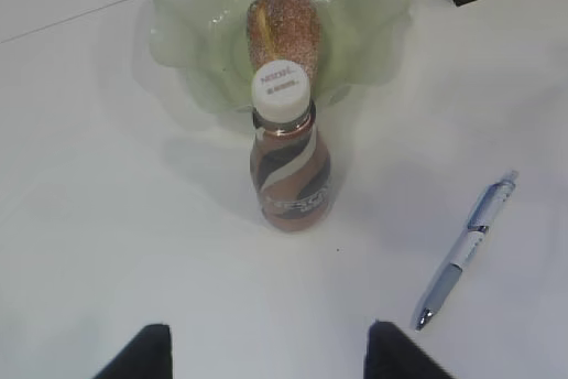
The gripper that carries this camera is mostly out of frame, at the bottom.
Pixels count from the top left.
Question: Work out how far the gripper fingertips are from the plate at (190, 39). I need it in inches. Roughly is fine.
Answer: 17 inches

Question: Work out how far the gripper fingertips are from the coffee at (290, 171). I need it in inches. Roughly is fine.
Answer: 9 inches

Question: Work out how far the gripper fingertips are from the blue pen at (467, 248). I need it in inches. Roughly is fine.
Answer: 13 inches

